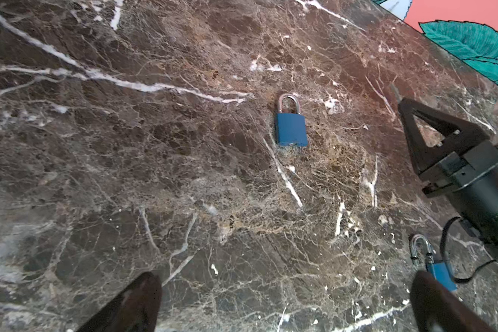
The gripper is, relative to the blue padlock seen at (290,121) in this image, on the left.
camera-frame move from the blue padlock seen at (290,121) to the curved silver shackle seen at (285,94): 0.2 in left, 1.3 in up and 0.7 in forward
